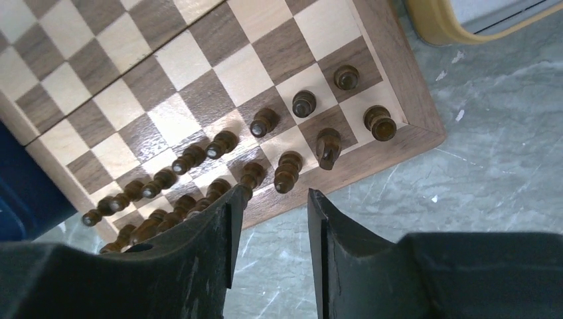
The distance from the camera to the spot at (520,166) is 21 cm.
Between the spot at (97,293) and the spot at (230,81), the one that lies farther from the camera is the spot at (230,81).
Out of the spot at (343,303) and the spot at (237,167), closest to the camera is the spot at (343,303).
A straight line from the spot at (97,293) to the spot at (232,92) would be 16 cm long.
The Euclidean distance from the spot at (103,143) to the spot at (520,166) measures 31 cm.
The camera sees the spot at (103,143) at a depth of 22 cm.
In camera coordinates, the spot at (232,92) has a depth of 19 cm.
